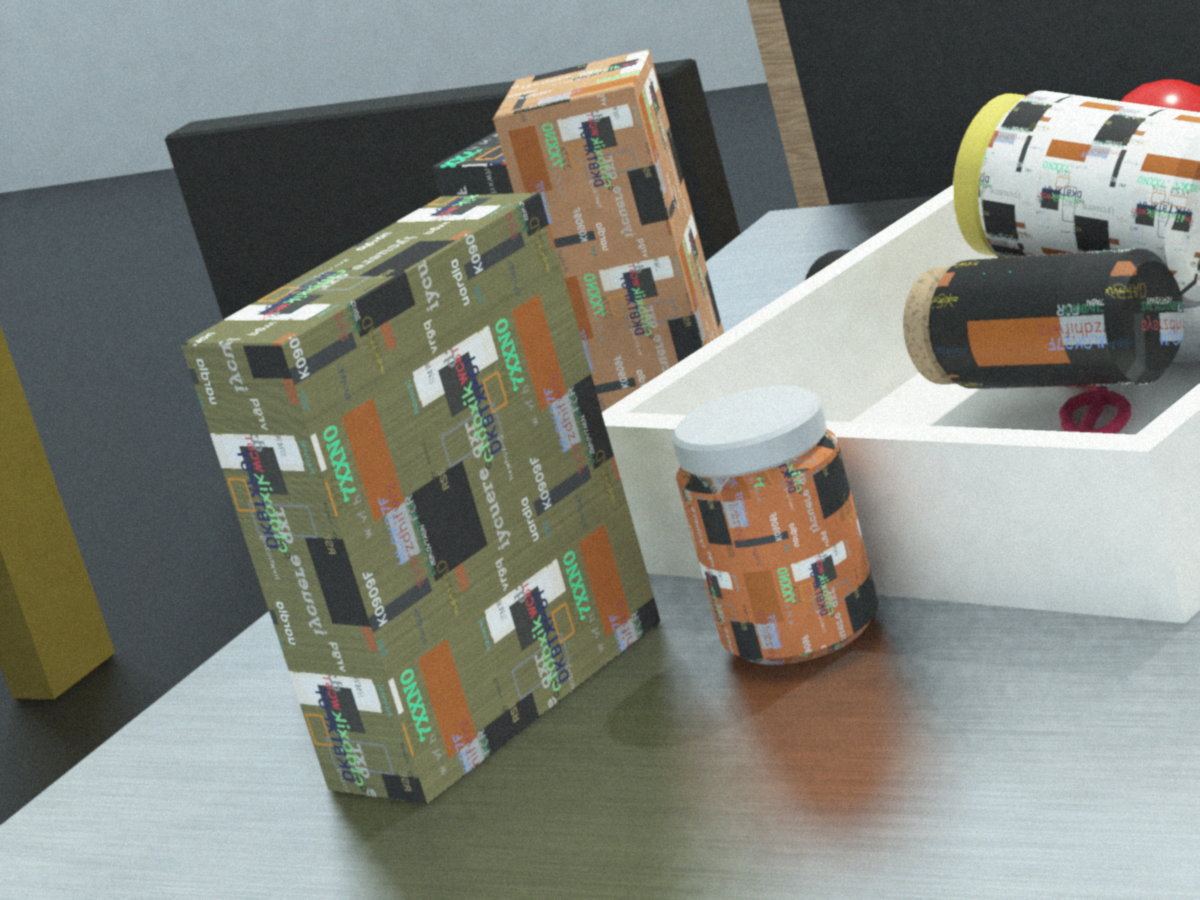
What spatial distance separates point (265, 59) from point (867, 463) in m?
4.19

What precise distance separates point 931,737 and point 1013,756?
0.04 m

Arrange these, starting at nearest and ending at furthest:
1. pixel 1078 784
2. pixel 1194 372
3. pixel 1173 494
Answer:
pixel 1078 784
pixel 1173 494
pixel 1194 372

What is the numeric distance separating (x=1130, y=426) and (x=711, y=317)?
0.23 metres

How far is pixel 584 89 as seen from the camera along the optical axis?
142.5cm

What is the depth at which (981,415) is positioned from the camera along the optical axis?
4.720 ft

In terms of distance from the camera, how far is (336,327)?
1160mm

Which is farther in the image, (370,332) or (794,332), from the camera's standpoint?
(794,332)

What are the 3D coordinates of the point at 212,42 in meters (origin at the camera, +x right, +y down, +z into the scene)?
(-0.698, -0.734, 5.352)

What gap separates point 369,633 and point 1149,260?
1.326 feet

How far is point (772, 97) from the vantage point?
286.6cm

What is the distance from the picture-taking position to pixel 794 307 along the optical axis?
4.731 feet

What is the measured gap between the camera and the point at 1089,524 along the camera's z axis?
118.7 centimetres

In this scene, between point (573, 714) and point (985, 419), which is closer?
point (573, 714)

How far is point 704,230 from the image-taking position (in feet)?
11.18

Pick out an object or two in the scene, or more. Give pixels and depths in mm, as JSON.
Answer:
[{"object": "box", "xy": [614, 215], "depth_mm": 1432}]

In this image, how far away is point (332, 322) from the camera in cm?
115.8

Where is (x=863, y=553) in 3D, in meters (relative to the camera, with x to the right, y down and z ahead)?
(0.110, 0.043, 1.243)
